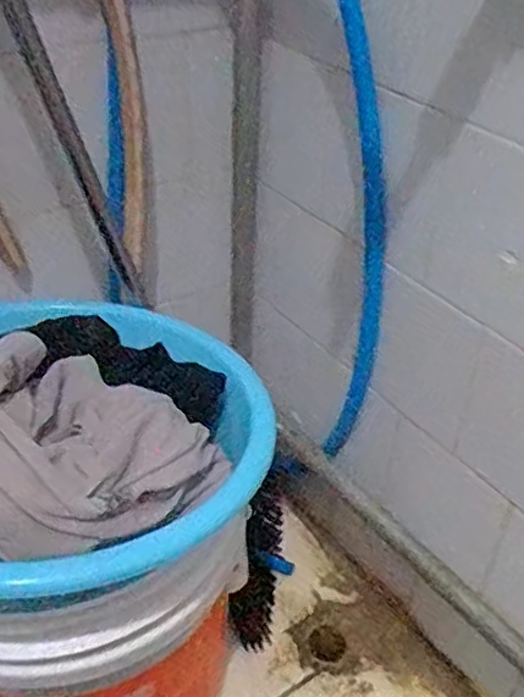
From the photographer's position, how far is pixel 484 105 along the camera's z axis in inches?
20.83

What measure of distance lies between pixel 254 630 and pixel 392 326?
0.423m

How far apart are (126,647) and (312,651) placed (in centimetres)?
39.2

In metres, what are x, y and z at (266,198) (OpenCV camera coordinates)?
(0.006, -0.167, 0.813)

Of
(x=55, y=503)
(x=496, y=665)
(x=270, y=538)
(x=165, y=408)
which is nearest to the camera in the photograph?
(x=55, y=503)

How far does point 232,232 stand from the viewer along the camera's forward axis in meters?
0.840

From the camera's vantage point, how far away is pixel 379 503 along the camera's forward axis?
0.762 meters

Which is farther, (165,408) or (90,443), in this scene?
(165,408)

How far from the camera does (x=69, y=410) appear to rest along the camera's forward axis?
20.54 inches

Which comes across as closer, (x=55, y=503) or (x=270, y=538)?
(x=55, y=503)

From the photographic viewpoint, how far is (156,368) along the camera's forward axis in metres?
0.676

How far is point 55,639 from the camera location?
48.8cm

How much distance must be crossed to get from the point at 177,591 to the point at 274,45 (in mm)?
515

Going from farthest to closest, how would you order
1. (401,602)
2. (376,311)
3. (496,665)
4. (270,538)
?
(270,538) > (401,602) > (496,665) > (376,311)

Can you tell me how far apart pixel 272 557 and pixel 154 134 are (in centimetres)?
54.3

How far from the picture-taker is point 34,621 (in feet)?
1.539

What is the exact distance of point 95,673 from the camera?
1.722 ft

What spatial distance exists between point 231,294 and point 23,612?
1.596 feet

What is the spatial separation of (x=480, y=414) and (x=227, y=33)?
44.9 cm

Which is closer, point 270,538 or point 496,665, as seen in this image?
point 496,665

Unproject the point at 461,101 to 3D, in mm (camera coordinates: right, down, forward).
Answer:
(150, -185, 545)

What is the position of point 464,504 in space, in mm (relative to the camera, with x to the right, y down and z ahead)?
(196, 152, 687)

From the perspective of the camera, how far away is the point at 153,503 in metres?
0.460
